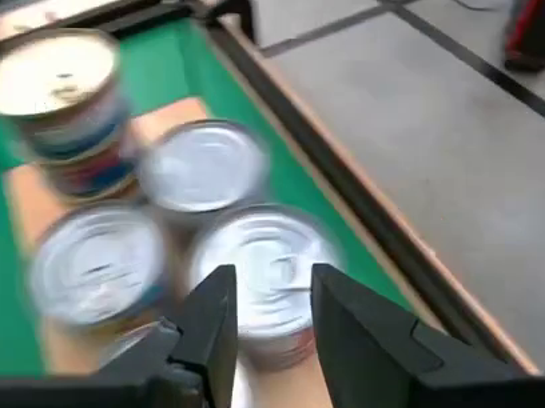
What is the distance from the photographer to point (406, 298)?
0.339 meters

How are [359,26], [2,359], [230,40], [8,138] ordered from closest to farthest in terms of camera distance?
[2,359] < [8,138] < [230,40] < [359,26]

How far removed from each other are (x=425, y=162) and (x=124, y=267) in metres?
1.396

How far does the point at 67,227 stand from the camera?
0.269m

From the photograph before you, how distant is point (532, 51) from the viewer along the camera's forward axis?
1.674 m

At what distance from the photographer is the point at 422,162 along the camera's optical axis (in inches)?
59.38

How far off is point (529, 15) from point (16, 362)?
6.007ft

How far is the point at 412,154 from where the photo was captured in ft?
5.038

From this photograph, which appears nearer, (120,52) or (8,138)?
(8,138)

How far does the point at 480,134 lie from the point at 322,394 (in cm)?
152.0

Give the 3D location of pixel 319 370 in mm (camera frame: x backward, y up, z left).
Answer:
(-277, -105, -29)

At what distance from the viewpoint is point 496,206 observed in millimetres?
1392

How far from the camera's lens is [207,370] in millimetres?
63

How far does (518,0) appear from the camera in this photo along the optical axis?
184.2cm

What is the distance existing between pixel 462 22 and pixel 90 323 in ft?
7.158

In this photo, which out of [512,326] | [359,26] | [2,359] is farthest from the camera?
[359,26]

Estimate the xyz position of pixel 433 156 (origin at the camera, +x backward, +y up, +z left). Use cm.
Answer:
(-152.4, 15.7, -53.2)

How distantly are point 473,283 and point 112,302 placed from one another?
1.190 metres

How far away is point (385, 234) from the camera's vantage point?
0.364 m

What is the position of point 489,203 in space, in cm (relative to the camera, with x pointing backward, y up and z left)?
(-140.0, 0.1, -65.5)

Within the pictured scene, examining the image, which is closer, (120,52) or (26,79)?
(26,79)

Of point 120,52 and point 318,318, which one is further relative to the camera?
point 120,52

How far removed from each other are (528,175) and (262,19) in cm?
133.5
